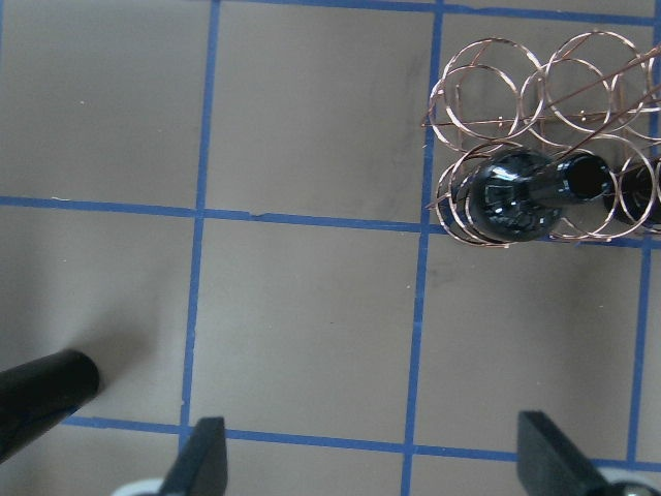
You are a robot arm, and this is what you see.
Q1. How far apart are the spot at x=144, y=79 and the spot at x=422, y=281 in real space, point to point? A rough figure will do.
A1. I get 376 millimeters.

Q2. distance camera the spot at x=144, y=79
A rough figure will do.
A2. Around 522 millimeters.

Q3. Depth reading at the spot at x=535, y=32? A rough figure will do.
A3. Somewhere near 511 millimeters.

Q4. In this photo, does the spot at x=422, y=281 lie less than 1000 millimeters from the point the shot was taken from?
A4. Yes

